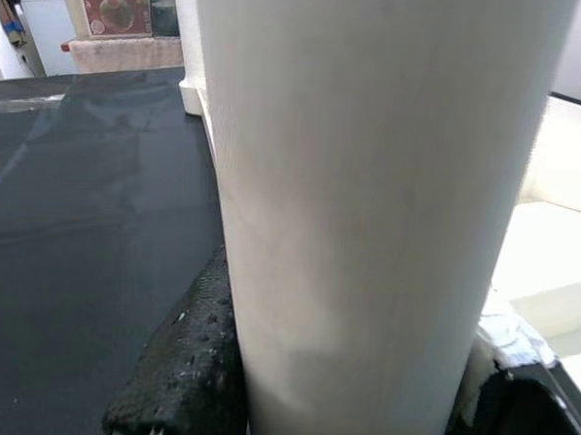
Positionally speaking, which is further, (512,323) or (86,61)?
(86,61)

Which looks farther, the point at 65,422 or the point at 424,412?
the point at 65,422

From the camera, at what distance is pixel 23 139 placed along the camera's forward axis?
1.587 feet

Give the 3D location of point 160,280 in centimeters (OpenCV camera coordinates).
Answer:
(-8.2, 4.0, 25.3)

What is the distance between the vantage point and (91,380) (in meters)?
0.191

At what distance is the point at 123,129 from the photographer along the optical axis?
49.8cm

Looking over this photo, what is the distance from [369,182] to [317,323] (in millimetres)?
21

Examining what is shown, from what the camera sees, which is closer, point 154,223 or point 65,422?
point 65,422

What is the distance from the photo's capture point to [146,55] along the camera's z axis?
1.303 m

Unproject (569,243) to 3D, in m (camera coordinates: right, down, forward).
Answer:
(0.185, 0.017, 0.258)

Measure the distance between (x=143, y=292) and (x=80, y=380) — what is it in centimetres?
6.2

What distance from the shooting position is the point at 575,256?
9.61 inches

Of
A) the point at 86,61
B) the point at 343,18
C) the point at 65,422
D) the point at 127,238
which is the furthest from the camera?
the point at 86,61

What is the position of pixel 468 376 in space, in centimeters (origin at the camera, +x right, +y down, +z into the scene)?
(2.8, 2.5, 6.2)

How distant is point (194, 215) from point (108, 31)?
1.235m

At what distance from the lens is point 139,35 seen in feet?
4.260

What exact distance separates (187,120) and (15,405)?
0.397 metres

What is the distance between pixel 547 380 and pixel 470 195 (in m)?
0.031

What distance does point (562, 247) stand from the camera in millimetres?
255

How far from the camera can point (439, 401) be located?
0.061 meters

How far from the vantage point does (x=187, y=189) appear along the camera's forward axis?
0.357m

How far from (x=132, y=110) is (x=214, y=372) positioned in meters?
0.575

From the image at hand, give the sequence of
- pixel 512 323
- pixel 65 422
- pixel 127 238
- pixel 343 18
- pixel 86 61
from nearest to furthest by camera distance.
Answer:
1. pixel 343 18
2. pixel 512 323
3. pixel 65 422
4. pixel 127 238
5. pixel 86 61
